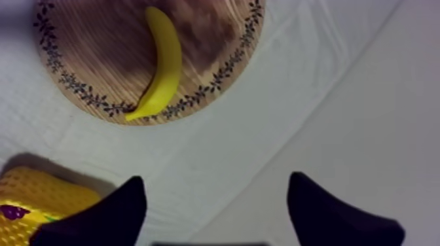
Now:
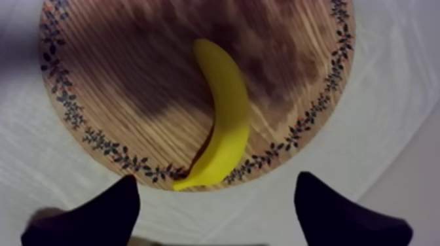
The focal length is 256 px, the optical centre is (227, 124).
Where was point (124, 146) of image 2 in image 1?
[90, 86]
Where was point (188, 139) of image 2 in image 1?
[136, 81]
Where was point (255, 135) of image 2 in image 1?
[186, 79]
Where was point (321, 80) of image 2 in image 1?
[236, 39]
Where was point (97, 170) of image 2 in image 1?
[66, 110]
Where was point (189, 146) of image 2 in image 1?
[137, 87]
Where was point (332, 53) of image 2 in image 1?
[245, 19]
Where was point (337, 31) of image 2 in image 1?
[249, 3]
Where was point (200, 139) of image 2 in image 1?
[145, 82]
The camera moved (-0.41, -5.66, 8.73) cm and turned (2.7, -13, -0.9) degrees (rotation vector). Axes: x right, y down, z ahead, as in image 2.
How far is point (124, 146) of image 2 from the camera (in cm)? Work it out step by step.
Match in image 1: (90, 86)
Lens distortion: too large to triangulate
Depth ~ 22.9 cm
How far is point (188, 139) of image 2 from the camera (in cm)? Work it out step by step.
Match in image 1: (136, 81)
Lens distortion: too large to triangulate
Depth ~ 24.7 cm
